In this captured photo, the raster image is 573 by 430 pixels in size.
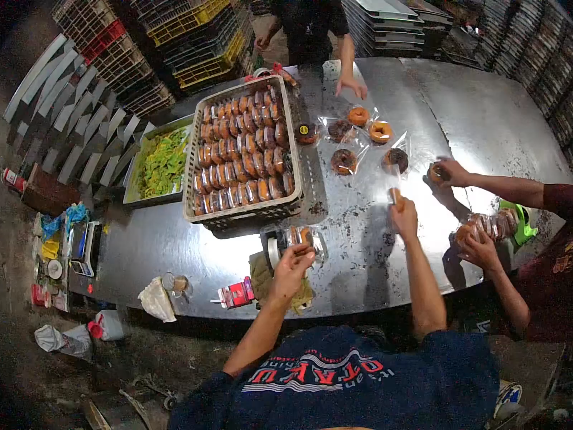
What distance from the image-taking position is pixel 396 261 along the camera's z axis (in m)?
0.620

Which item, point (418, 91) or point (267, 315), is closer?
point (267, 315)

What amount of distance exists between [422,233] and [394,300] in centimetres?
23.8

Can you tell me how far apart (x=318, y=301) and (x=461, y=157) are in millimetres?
772

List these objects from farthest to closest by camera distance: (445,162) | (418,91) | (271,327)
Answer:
(418,91) > (445,162) > (271,327)

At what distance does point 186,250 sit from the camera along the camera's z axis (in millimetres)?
784

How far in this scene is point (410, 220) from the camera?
0.514m

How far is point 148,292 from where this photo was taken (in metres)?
0.745

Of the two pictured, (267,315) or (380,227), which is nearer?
(267,315)

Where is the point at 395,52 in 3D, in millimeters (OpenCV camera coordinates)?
(660, -1014, 962)

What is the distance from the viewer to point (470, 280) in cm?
52.5

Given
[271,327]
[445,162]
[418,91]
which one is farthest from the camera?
[418,91]

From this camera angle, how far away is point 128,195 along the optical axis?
2.955 feet

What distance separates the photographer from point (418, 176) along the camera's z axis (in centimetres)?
67.0

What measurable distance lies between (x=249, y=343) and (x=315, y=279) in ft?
1.035

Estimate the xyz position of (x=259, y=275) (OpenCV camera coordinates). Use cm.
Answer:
(-8.7, 19.6, 69.1)

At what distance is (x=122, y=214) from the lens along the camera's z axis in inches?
35.87

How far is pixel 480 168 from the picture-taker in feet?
1.978

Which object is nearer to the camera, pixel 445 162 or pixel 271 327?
pixel 271 327

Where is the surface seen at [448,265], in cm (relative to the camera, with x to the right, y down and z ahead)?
(53.4, 16.7, 57.2)

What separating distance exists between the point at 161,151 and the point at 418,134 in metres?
1.156

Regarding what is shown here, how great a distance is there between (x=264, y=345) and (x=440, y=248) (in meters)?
0.603

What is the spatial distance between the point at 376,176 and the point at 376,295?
396 millimetres
